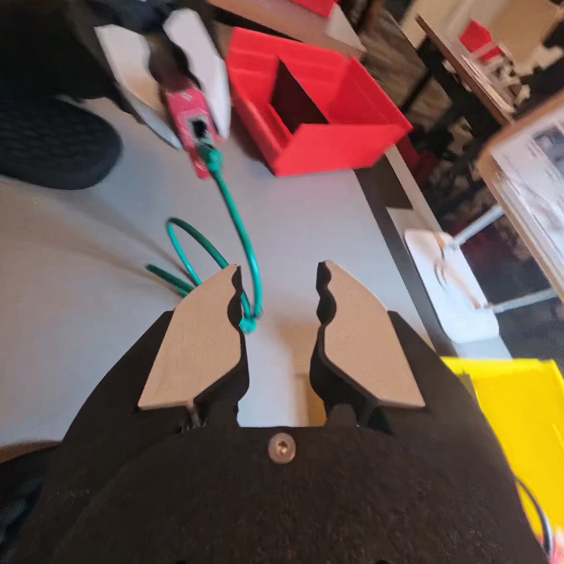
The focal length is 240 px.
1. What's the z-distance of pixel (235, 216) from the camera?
Somewhere near 0.18 meters.
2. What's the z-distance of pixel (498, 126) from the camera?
Pixel (498, 126) sits about 1.33 meters away.
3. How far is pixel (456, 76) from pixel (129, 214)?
The distance is about 2.20 meters.
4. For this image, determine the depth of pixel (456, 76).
Somewhere near 1.53 meters.
